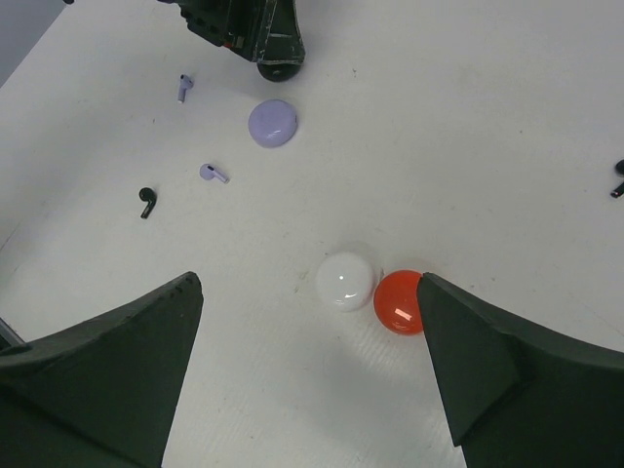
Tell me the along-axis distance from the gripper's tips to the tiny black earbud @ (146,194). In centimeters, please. 20.3 cm
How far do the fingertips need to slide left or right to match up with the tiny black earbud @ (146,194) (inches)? 6.8 in to the left
